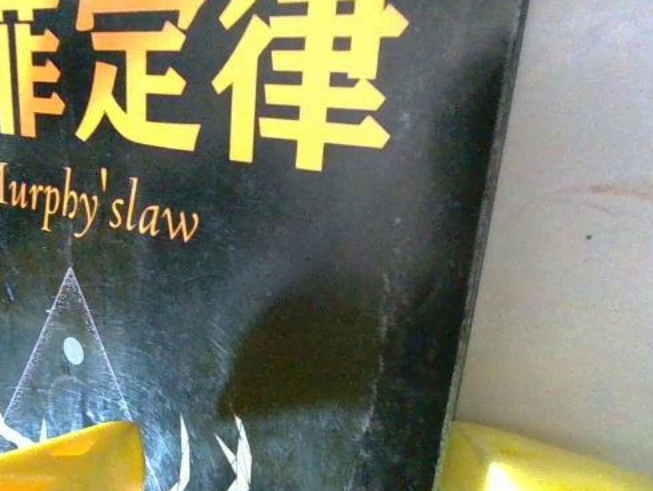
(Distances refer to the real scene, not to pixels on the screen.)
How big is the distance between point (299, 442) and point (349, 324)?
26 mm

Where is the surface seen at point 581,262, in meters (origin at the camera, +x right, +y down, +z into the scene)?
(0.038, 0.003, 0.080)

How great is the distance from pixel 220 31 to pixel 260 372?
0.196 ft

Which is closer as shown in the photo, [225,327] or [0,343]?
[225,327]

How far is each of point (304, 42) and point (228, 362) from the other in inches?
2.27

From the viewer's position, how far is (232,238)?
0.304ft

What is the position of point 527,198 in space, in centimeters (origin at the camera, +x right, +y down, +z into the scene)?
(3.0, -0.7, 8.2)

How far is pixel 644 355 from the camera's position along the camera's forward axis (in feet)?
0.262

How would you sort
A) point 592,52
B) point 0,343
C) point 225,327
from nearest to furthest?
1. point 592,52
2. point 225,327
3. point 0,343

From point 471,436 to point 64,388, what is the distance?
9.2 centimetres

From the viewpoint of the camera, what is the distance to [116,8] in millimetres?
95

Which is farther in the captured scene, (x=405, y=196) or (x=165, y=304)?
(x=165, y=304)

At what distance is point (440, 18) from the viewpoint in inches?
2.90

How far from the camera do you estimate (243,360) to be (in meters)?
0.096

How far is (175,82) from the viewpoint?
9.2 centimetres

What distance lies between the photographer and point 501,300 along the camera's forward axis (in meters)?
0.086

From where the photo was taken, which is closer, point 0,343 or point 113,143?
point 113,143

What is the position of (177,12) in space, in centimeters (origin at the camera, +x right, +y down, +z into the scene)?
(-2.6, -4.0, 9.0)

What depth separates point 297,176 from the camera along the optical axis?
85 mm

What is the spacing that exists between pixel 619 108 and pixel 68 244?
10.4 cm

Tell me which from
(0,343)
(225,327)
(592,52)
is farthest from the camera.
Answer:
(0,343)

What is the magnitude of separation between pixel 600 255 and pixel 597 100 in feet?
0.072

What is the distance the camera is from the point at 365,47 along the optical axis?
0.078 m
